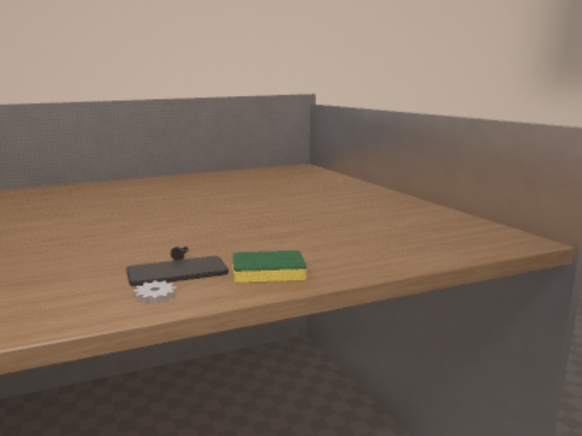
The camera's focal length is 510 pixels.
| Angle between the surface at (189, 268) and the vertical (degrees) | 89 |
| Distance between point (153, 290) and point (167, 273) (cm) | 6 |
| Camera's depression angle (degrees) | 15 |
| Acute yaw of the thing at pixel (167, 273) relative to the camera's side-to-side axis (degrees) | 22 |
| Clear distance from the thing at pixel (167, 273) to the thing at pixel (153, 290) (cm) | 1 |
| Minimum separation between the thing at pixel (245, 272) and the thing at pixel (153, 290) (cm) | 9 |
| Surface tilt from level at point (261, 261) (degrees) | 2 |
